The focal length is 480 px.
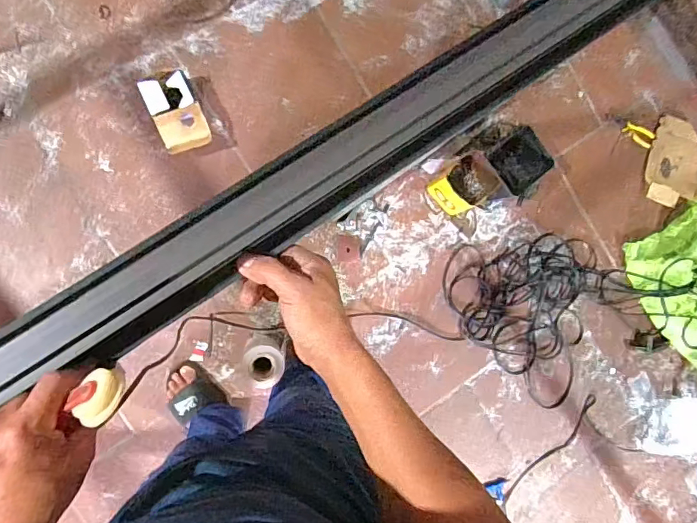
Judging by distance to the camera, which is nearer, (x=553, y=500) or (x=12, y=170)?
(x=12, y=170)

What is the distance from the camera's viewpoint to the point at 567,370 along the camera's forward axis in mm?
1433

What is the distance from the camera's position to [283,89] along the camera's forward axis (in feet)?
4.261

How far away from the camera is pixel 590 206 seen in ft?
4.795

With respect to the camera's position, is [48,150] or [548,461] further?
[548,461]

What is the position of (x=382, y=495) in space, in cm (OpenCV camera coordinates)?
(2.7, 18.9, 38.9)

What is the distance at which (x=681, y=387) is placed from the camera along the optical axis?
148.1 centimetres

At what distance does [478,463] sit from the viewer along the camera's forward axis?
1.388 m

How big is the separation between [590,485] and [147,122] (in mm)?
1634

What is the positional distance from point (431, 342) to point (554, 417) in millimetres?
445

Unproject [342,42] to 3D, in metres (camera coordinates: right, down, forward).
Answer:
(-0.016, -0.605, 1.331)

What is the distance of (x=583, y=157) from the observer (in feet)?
4.781

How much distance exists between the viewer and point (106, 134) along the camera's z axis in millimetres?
1227

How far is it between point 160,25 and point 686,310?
5.597 feet

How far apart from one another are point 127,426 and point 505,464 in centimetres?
104.2

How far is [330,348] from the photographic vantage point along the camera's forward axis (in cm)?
41.8

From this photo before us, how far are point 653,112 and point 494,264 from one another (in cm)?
69.8

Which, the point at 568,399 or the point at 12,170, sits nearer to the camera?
the point at 12,170

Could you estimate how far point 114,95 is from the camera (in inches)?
48.55

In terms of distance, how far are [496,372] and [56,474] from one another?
1.245 metres

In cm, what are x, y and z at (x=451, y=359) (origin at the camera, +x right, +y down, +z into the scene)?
(29.5, 28.1, 137.8)
